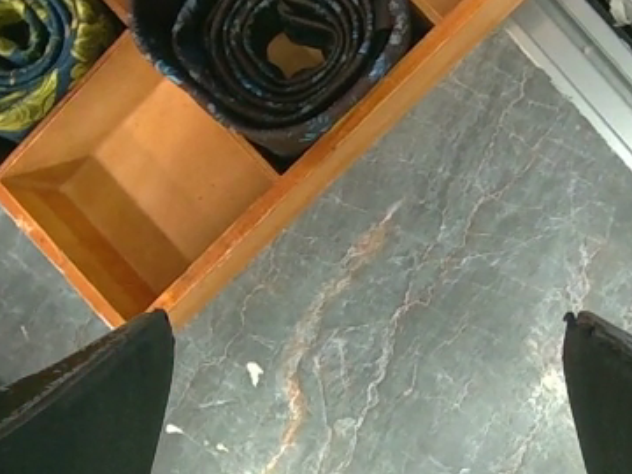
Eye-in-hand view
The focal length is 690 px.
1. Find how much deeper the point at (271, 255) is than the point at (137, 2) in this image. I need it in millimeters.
66
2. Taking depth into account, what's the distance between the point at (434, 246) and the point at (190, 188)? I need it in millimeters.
112
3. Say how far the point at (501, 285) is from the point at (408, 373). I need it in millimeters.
56
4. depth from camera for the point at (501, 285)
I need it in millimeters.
292
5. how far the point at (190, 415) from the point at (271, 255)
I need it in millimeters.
83
